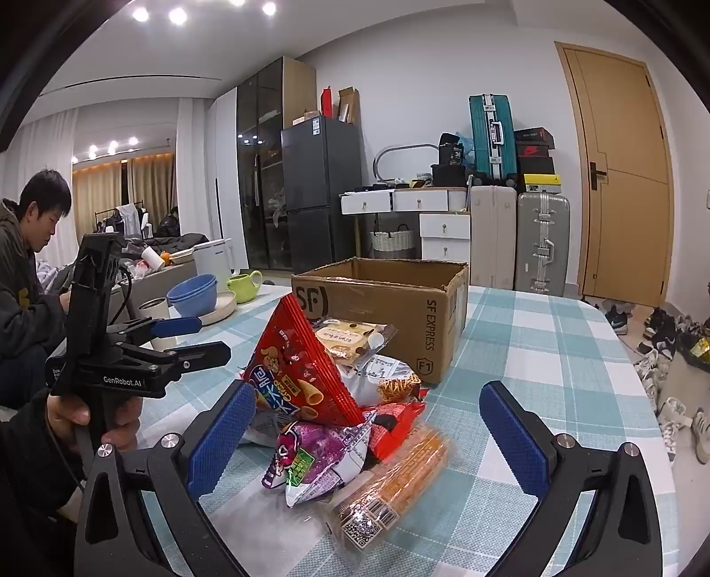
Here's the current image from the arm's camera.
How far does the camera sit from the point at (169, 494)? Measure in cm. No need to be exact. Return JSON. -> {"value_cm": 4}
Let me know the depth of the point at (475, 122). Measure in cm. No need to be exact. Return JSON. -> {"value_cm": 135}
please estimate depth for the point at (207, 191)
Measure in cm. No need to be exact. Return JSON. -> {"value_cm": 282}
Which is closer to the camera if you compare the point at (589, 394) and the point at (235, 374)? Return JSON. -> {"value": "point at (589, 394)"}
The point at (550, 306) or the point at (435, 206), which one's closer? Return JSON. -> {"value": "point at (550, 306)"}
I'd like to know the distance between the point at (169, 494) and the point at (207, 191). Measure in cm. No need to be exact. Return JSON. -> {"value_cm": 377}
